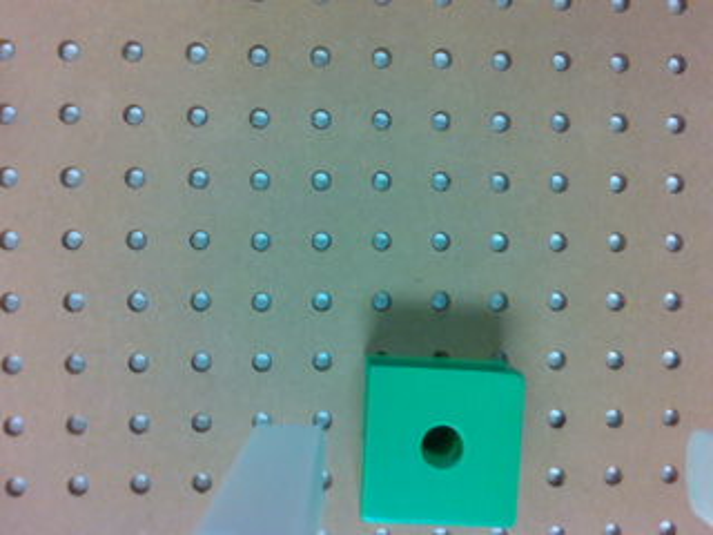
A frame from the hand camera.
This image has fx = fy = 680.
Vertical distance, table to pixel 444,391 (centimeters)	3.1
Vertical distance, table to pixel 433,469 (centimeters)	3.2
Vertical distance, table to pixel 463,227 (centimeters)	0.0
